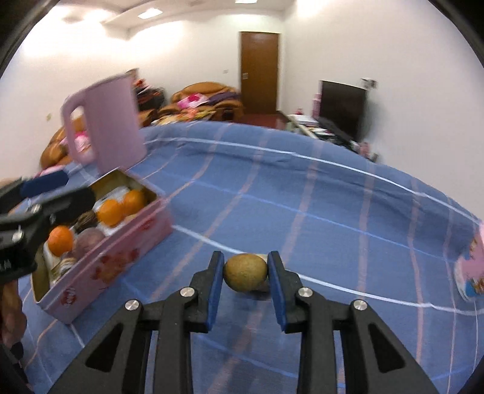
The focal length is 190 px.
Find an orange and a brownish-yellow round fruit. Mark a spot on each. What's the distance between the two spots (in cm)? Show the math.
Orange: pixel (109, 214), depth ~ 19.9 cm
Brownish-yellow round fruit: pixel (244, 271), depth ~ 10.6 cm
Offset in the image plane ~ 18.0 cm
Depth offset = 19.9 - 10.6 = 9.3 cm
Straight-line distance = sqrt(offset in the image plane**2 + depth offset**2) = sqrt(18.0**2 + 9.3**2) = 20.3 cm
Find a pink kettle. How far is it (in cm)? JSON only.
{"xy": [108, 103], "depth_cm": 25.1}
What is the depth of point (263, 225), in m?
0.221
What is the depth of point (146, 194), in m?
0.225
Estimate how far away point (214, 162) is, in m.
0.316
